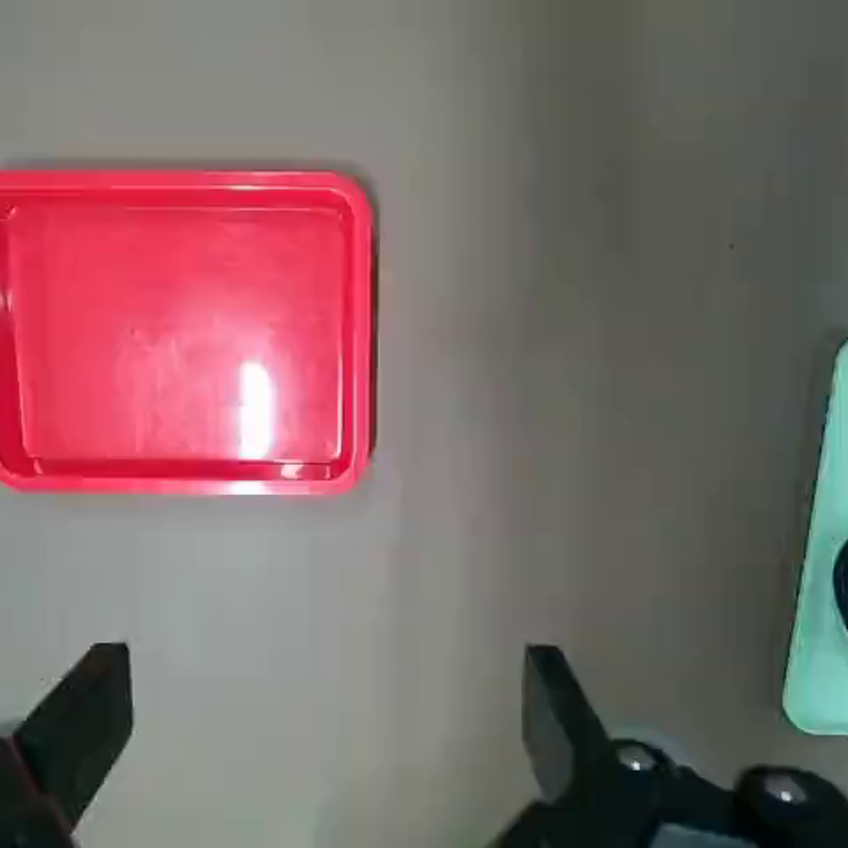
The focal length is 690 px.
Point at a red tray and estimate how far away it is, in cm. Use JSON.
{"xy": [172, 340], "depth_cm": 59.1}
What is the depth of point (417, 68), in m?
0.552
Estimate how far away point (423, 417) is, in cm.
60.2
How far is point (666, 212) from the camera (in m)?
0.569
